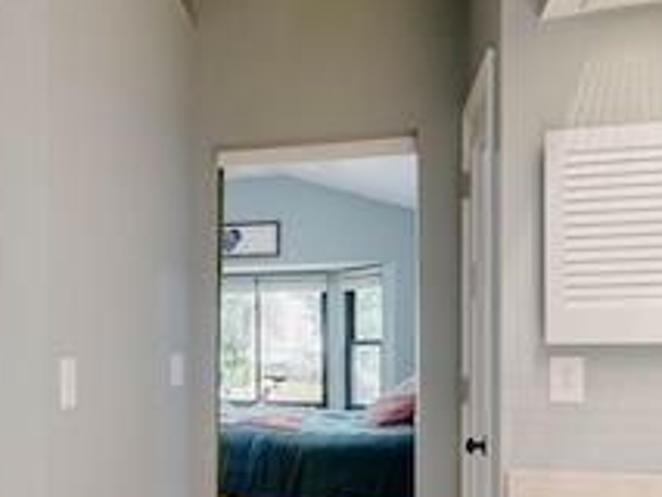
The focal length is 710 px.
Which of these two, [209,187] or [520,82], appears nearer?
[520,82]

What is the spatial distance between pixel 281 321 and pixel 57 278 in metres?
6.52

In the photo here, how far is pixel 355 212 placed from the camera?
311 inches

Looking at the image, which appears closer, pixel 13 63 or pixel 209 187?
pixel 13 63

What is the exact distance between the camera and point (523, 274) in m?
2.20

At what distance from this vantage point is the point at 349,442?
4.65 m

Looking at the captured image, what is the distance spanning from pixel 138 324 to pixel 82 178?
0.63 meters

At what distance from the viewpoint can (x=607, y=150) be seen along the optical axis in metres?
2.18

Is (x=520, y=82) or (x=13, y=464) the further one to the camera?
(x=520, y=82)

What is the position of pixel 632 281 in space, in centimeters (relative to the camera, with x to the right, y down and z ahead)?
(73, 11, 213)

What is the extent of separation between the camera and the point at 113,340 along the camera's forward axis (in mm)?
2008

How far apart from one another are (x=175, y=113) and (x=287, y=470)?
2641 millimetres

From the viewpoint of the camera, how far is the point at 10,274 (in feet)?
4.90

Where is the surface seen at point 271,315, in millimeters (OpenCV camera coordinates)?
(-763, 782, 8094)

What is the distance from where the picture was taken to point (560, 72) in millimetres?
2271

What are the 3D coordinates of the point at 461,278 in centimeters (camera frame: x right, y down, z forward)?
(45, 14, 304)

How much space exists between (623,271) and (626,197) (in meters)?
0.20

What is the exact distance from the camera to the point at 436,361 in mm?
3060

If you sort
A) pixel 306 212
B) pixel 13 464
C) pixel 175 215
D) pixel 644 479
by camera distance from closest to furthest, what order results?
pixel 13 464
pixel 644 479
pixel 175 215
pixel 306 212

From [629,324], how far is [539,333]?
0.21 m

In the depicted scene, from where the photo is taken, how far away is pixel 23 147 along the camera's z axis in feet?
5.07

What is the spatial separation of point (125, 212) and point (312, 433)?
9.76 ft

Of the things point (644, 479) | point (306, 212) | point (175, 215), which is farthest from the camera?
point (306, 212)
